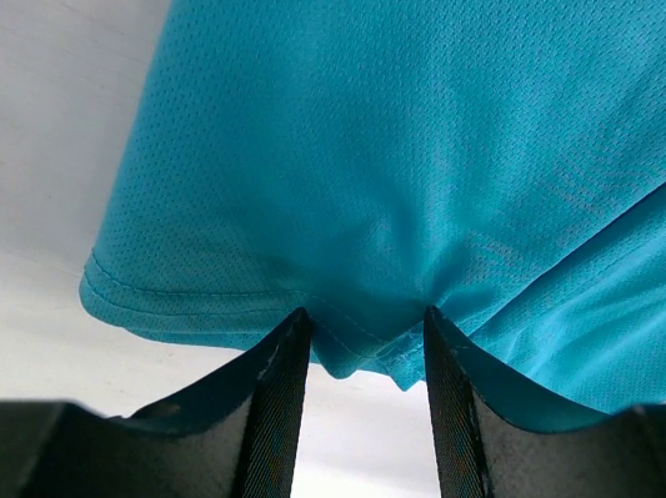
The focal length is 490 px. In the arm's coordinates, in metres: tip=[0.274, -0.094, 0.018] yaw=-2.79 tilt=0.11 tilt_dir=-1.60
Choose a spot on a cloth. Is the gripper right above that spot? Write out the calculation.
Cloth: pixel (511, 141)
Where the gripper would land: (357, 304)
Offset right in the picture ≈ 0.037 m
Offset up in the picture ≈ 0.056 m
Picture right, in the arm's axes = (cos(yaw), sin(yaw)) = (cos(-2.79), sin(-2.79)) = (-0.939, -0.344)
Picture up, in the arm's axes = (-sin(yaw), cos(yaw)) = (0.344, -0.939)
Move = offset right × picture right + offset up × picture up = 0.037 × (-0.939, -0.344) + 0.056 × (0.344, -0.939) = (-0.015, -0.065) m
New position = tip + move = (0.274, -0.094) + (-0.015, -0.065) = (0.259, -0.159) m
Distance to move = √((-0.015)² + (-0.065)²) = 0.067 m
Lined up (within 0.02 m)? 0.067 ≥ 0.02, so no
